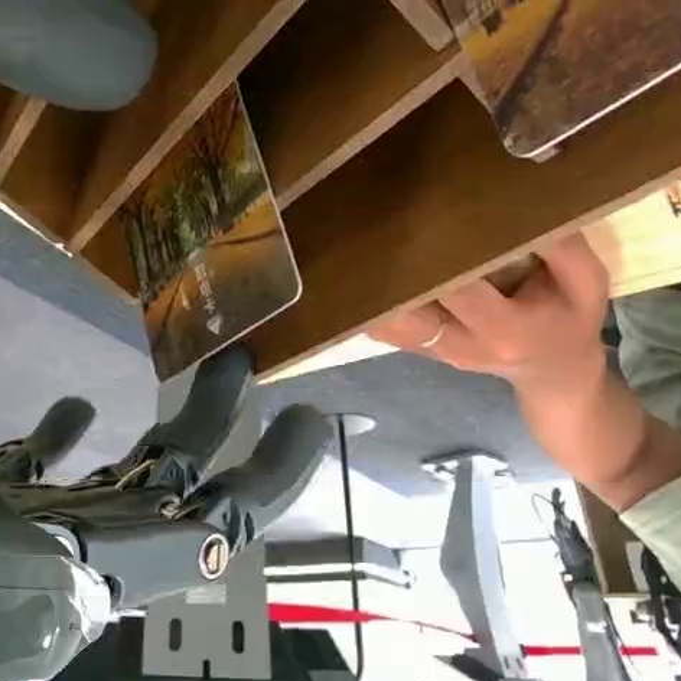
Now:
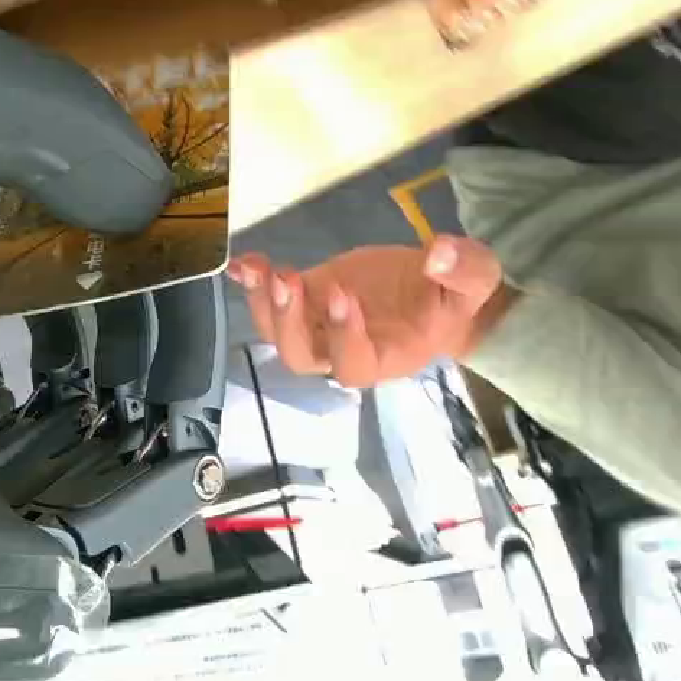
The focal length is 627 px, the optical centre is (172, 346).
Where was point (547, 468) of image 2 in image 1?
[674, 628]
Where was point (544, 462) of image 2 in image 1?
[672, 622]
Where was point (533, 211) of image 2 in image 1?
out of view
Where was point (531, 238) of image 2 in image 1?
out of view
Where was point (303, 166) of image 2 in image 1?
hidden
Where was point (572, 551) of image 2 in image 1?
out of view
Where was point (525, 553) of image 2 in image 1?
out of view
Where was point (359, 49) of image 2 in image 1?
hidden
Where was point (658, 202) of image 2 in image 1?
out of view
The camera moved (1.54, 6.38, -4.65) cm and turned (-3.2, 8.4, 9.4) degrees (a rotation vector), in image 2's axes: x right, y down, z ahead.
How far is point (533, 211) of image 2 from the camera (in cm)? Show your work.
Match in image 1: out of view, so can't triangulate
Depth ≈ 70.5 cm
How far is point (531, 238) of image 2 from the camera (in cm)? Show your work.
Match in image 1: out of view, so can't triangulate
Depth ≈ 71.3 cm
